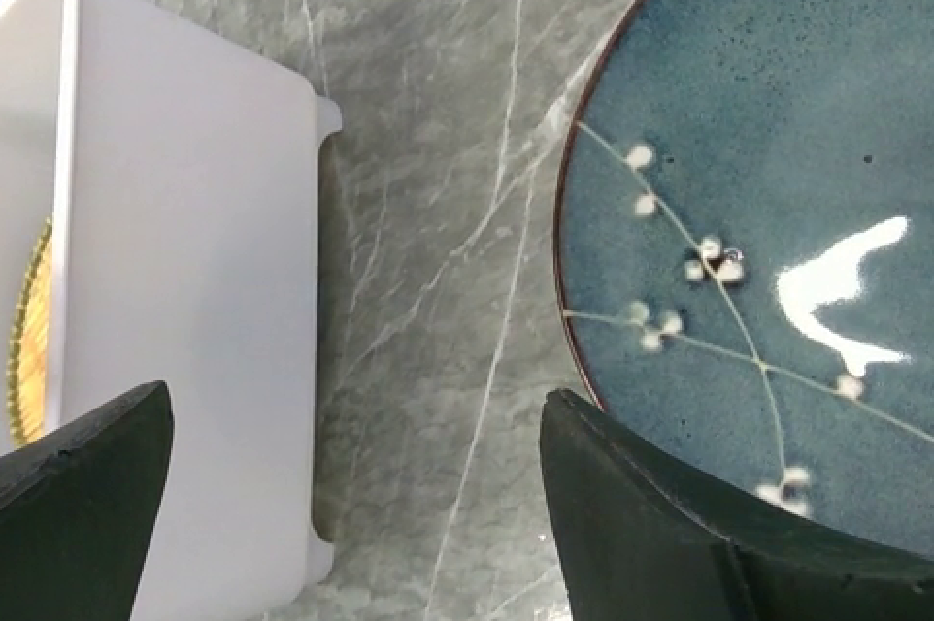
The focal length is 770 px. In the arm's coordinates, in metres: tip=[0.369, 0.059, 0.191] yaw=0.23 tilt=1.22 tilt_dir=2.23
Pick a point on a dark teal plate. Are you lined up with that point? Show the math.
Dark teal plate: pixel (771, 196)
Where the gripper would land if it went straight down: (697, 410)
Offset right in the picture ≈ 0.024 m
Offset up in the picture ≈ 0.065 m
Picture right, in the arm's axes = (cos(yaw), sin(yaw)) = (cos(0.23), sin(0.23)) = (0.974, 0.228)
Picture up, in the arm's axes = (-sin(yaw), cos(yaw)) = (-0.228, 0.974)
Move = offset right × picture right + offset up × picture up = 0.024 × (0.974, 0.228) + 0.065 × (-0.228, 0.974) = (0.009, 0.069) m
Goal = tip + move = (0.369, 0.059) + (0.009, 0.069) = (0.378, 0.128) m
Length of the move = √(0.009² + 0.069²) = 0.070 m
Lined up (within 0.02 m)? 0.070 ≥ 0.02, so no
